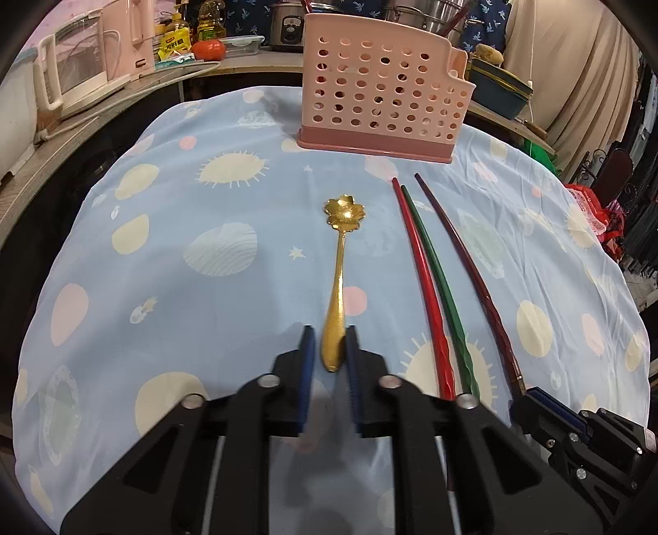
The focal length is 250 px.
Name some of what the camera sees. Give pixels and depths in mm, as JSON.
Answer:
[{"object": "gold flower-bowled spoon", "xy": [339, 264], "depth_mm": 157}, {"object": "blue planet-print cloth", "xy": [173, 288], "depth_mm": 128}, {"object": "pink perforated plastic utensil holder", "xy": [378, 99], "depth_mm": 205}]

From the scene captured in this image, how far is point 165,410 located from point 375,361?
0.104 m

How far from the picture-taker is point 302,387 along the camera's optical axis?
0.081 meters

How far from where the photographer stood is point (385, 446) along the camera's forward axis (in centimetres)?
9.6

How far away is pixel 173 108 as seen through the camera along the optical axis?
0.925ft

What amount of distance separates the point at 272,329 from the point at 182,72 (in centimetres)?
54.6

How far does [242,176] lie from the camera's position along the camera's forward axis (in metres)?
0.195

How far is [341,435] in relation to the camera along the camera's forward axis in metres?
0.098

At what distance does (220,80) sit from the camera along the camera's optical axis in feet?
1.526

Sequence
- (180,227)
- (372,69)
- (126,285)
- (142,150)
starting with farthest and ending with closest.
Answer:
1. (142,150)
2. (372,69)
3. (180,227)
4. (126,285)

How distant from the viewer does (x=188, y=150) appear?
216 mm

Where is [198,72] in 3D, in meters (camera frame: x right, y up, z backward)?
(-0.195, 0.289, -0.254)

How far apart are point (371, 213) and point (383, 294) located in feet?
0.227

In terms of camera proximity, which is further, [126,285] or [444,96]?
[444,96]

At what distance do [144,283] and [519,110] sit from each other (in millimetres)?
938

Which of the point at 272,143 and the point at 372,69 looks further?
the point at 272,143

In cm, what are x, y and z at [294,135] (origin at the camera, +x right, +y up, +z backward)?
(-4.0, 15.1, -26.1)

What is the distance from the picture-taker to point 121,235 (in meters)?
0.144
